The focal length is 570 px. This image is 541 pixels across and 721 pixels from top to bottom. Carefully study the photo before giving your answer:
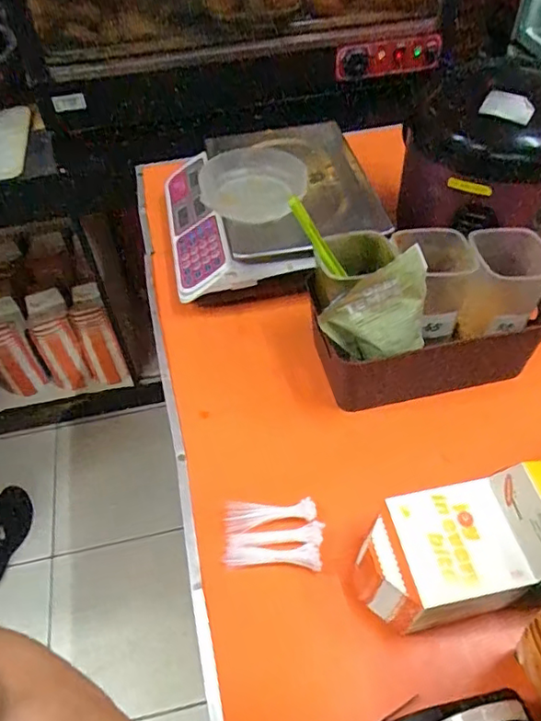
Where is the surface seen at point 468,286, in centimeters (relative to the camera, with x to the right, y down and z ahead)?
(23.9, -8.9, 68.3)

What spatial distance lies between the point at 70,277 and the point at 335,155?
2.700 feet

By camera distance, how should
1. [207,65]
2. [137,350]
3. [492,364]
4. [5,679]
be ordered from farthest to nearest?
[137,350] → [207,65] → [492,364] → [5,679]

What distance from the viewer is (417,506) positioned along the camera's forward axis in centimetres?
55.7

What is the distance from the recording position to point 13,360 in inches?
60.35

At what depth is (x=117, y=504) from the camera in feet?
5.45

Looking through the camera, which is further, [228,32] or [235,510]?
[228,32]

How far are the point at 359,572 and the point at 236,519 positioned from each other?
142 mm

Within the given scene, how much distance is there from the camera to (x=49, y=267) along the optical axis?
147.3cm

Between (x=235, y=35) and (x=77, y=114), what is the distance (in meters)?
0.39

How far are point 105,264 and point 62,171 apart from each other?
0.999 ft

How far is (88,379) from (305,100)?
91.4 cm

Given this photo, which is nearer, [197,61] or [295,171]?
[295,171]

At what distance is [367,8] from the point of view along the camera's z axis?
4.327ft

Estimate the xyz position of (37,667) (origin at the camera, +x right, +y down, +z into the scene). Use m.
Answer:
(-0.095, 0.124, 0.230)

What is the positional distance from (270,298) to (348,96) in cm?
72.6

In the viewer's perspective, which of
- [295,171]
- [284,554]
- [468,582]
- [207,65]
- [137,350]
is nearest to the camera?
[468,582]

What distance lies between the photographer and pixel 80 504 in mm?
1657

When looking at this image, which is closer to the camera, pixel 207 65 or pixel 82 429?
pixel 207 65

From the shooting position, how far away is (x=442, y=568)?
1.725 ft

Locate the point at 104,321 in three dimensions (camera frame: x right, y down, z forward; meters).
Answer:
(-0.438, -0.103, 1.496)

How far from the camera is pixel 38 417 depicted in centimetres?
160.5

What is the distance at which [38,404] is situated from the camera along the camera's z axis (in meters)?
1.58
